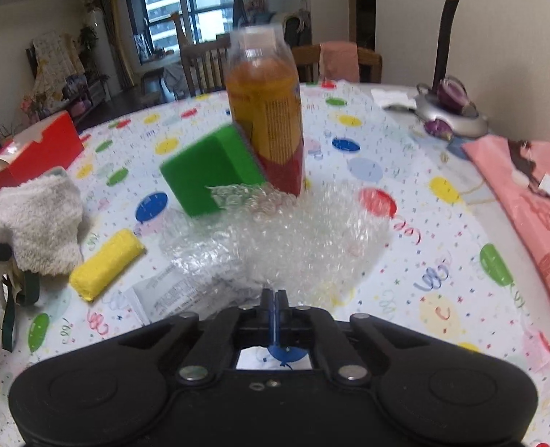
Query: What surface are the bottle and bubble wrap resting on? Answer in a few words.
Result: A table with a balloon-patterned tablecloth
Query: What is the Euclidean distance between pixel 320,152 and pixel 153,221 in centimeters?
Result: 23.3
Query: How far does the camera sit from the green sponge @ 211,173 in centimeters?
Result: 22.4
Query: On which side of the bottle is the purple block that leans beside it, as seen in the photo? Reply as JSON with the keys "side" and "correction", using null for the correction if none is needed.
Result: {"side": "left", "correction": "The block beside the bottle is green, not purple."}
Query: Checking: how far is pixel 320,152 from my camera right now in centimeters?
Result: 36.1
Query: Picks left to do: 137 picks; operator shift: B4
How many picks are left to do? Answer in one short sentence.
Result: There are 137 picks left to do.
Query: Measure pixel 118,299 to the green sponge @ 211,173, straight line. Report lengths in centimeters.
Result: 14.9
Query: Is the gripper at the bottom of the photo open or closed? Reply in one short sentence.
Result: The gripper is closed.
